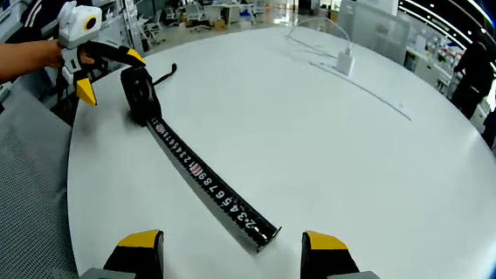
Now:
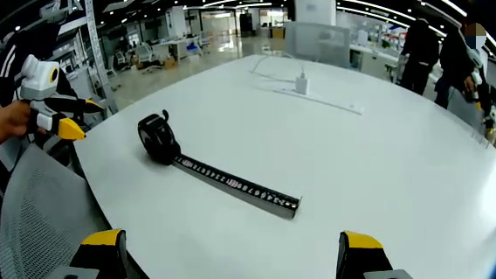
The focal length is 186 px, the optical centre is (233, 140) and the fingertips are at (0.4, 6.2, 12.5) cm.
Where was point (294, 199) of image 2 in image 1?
[269, 225]
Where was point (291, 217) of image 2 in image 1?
[255, 250]
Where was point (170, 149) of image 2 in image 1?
[149, 108]
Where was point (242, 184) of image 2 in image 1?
[206, 175]
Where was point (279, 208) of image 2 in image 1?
[241, 232]
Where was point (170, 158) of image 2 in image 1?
[145, 118]
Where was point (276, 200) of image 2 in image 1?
[242, 217]
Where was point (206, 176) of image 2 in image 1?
[171, 150]
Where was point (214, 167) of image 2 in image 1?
[184, 141]
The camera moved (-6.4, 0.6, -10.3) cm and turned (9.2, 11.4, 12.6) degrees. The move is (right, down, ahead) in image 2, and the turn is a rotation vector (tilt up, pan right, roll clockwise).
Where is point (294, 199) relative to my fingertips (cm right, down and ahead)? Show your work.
Same point in image 1: (269, 225)
Lens distortion: small
Corrected for the turn = (269, 225) rotated by (-9.2, -11.4, -12.6) degrees = (255, 254)
Parallax in y = 254 - 199 = 55 px
Pixels from centre = 254 - 140 = 114 px
Depth = (focal length * move down - pixels from centre * move ahead) / parallax = (186 * 0.6 - 114 * (-10.3)) / 55 = (111.6 - (-1174.2)) / 55 = 1285.8 / 55 = 23.4 cm
Right of the camera: about 8.3 cm
Down from the camera: about 7.9 cm
Offset = (right, down, depth) - fingertips = (8.3, 7.9, 23.4) - (0.4, 6.2, 12.5) = (7.9, 1.7, 10.9) cm
Would closing now pinch that exact spot? no
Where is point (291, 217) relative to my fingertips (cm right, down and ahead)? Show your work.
Same point in image 1: (255, 250)
Lens distortion: significant, but it mostly cancels in the depth
Corrected for the turn = (255, 250) rotated by (-9.2, -11.4, -12.6) degrees = (248, 288)
Parallax in y = 288 - 217 = 71 px
Pixels from centre = 288 - 140 = 148 px
Depth = (focal length * move down - pixels from centre * move ahead) / parallax = (186 * 0.6 - 148 * (-10.3)) / 71 = (111.6 - (-1524.4)) / 71 = 1636 / 71 = 23.0 cm
Right of the camera: about 7.9 cm
Down from the camera: about 10.5 cm
Offset = (right, down, depth) - fingertips = (7.9, 10.5, 23.0) - (0.4, 6.2, 12.5) = (7.5, 4.3, 10.5) cm
Would closing now pinch that exact spot? no
